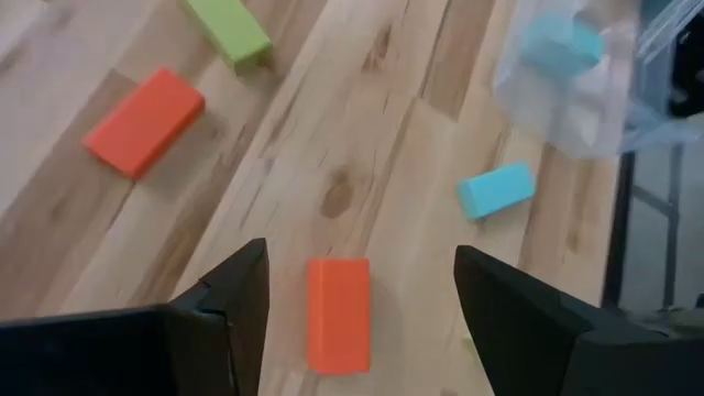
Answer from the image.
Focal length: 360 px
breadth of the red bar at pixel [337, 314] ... 0.037 meters
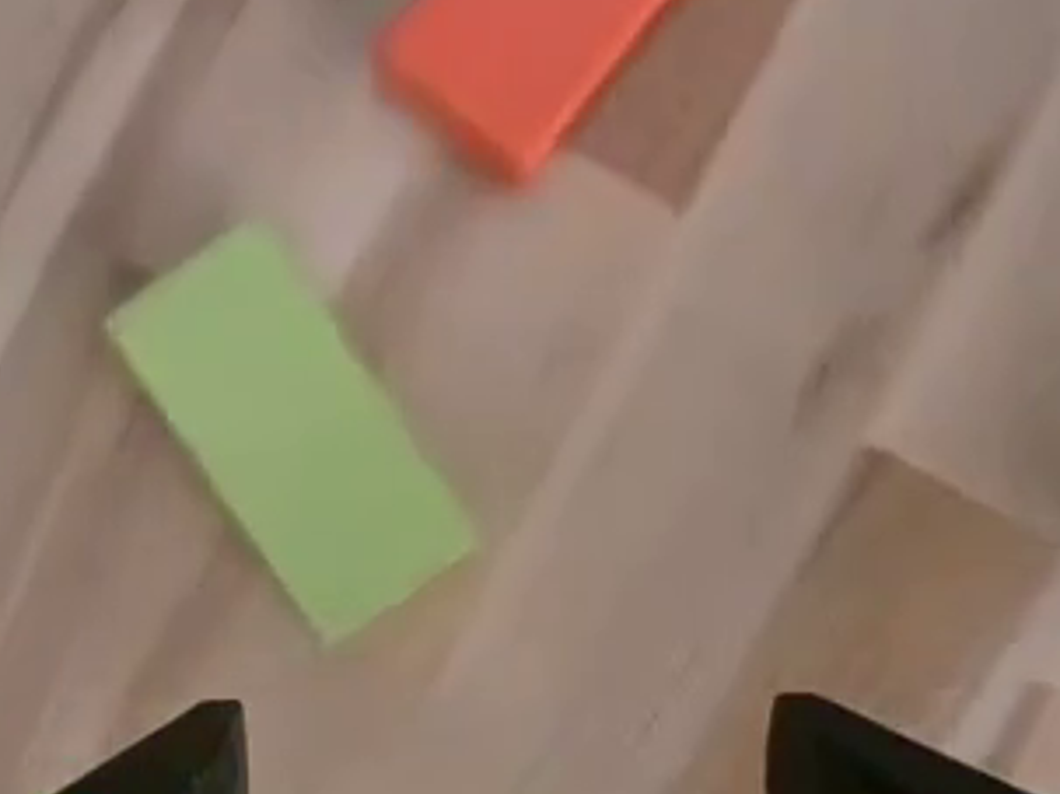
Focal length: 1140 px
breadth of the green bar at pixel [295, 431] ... 0.030 meters
